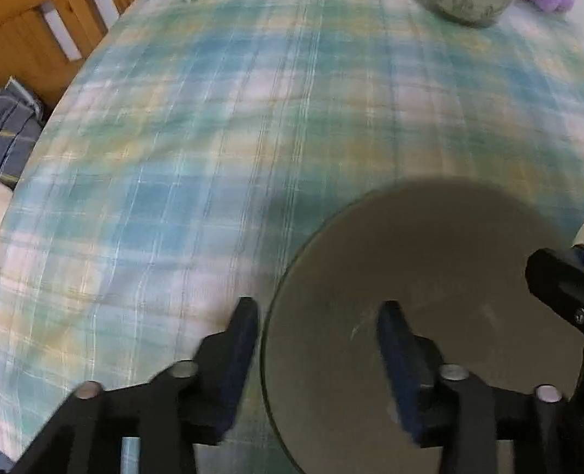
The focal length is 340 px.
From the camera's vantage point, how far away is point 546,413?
0.159ft

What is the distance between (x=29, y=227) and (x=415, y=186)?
0.299 metres

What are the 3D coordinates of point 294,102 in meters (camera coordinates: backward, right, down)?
(-0.252, 0.001, -0.107)

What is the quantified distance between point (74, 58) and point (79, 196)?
0.664 metres

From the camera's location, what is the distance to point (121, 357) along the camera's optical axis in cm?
18.5

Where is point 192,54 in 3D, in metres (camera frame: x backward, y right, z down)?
(-0.291, -0.104, -0.181)

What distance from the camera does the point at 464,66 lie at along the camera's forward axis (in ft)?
0.867

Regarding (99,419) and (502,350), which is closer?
(99,419)

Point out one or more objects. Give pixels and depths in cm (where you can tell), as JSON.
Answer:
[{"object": "plain grey plate", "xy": [449, 275], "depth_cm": 12.9}, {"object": "wooden chair", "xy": [35, 20]}, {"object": "checked tablecloth", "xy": [312, 111], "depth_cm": 24.7}]

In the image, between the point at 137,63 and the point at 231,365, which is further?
the point at 137,63

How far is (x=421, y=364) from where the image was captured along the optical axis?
0.074 m

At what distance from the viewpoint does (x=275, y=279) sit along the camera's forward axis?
7.80 inches

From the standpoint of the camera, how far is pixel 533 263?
3.99 inches

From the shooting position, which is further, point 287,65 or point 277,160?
point 287,65

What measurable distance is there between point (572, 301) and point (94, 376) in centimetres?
25.2

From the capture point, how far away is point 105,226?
22.1 cm

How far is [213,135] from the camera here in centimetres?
24.5

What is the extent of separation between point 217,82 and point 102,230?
0.159 metres
